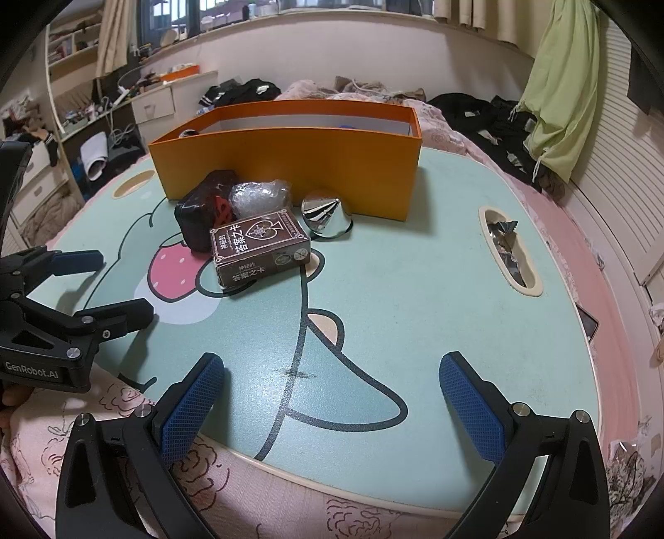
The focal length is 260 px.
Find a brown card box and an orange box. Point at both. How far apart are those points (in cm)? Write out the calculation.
Brown card box: at (261, 246), depth ≈ 14.4 cm
Orange box: at (358, 150), depth ≈ 15.3 cm
Gap across the image ≈ 9.0 cm
Depth gap = 15.3 − 14.4 = 0.9 cm
Straight-line distance = √(gap across the image² + depth gap²) = √(9.0² + 0.9²) = 9.0 cm
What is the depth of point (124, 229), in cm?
20.6
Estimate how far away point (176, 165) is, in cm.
19.0
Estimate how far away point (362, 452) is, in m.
0.093
